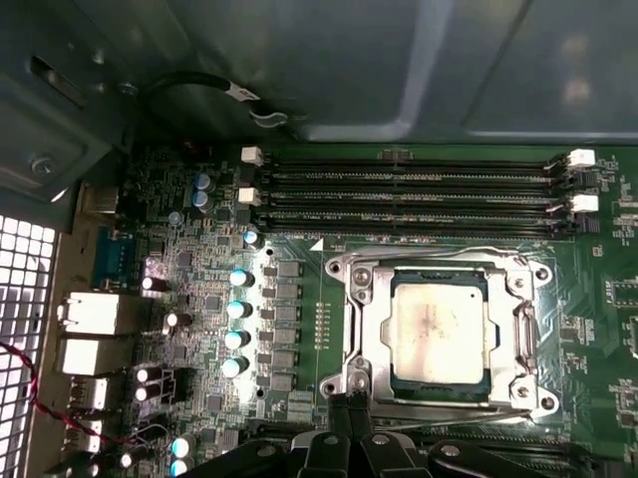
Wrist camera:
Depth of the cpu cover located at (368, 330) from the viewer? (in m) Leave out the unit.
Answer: 0.176
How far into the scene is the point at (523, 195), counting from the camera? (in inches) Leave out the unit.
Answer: 7.2
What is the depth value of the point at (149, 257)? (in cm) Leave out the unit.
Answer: 19.8
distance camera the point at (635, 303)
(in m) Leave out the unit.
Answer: 0.173
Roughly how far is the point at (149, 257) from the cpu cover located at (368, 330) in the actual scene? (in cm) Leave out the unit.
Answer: 11.4
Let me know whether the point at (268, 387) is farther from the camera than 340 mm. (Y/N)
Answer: N
